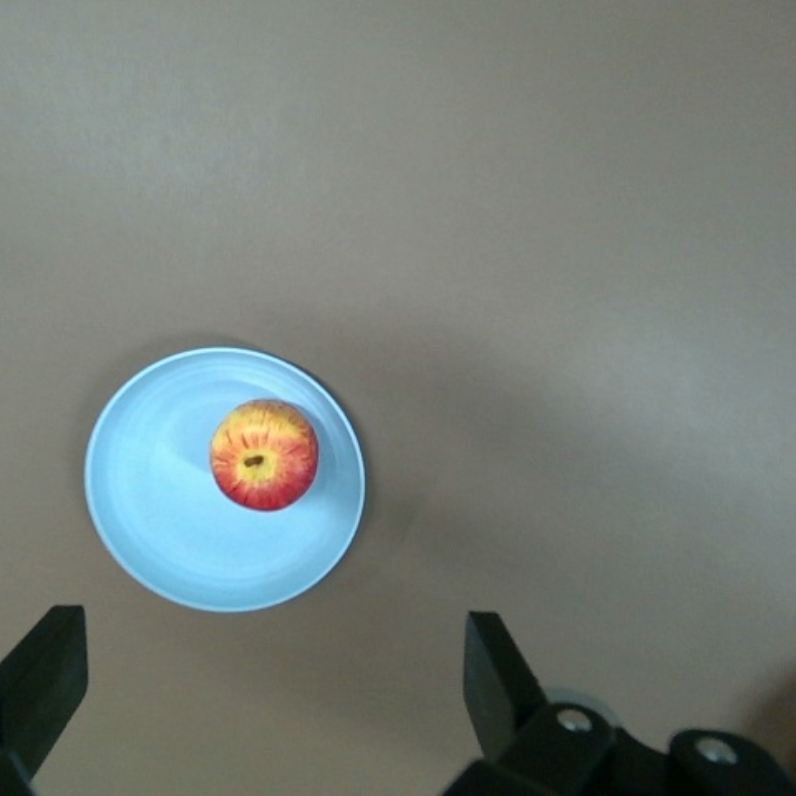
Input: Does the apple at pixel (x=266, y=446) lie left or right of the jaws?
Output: left
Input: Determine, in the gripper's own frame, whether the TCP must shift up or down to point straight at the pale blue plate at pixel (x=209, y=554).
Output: down
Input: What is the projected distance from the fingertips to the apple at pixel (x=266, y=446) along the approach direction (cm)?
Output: 25.1 centimetres
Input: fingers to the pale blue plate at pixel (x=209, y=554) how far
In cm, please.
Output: 33.6 centimetres
